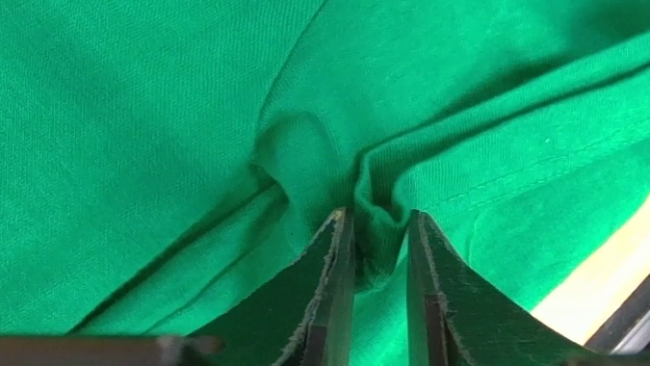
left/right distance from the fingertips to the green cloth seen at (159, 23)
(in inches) 1.9in left.
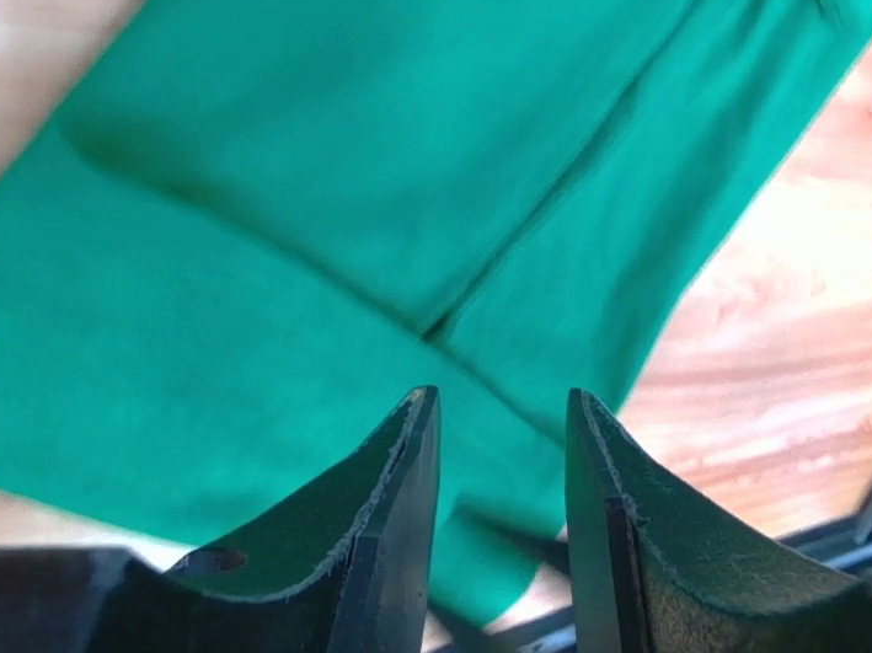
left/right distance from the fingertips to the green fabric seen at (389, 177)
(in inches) 1.4in left.
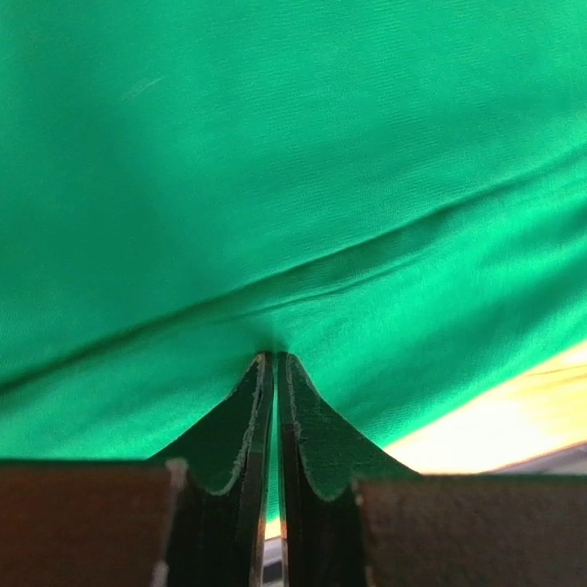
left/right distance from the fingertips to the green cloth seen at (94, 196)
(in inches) 1.6in left.
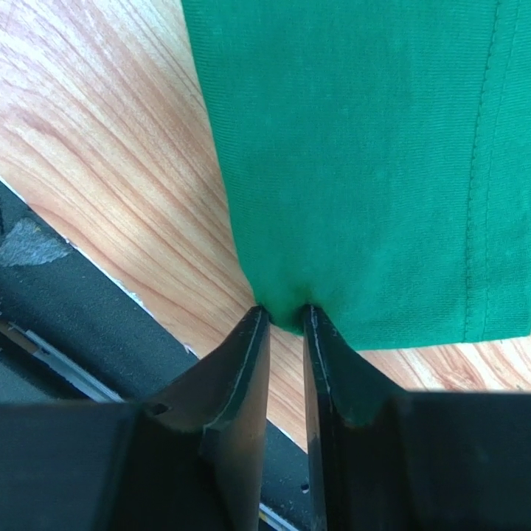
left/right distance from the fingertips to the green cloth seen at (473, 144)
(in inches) 2.3in right.
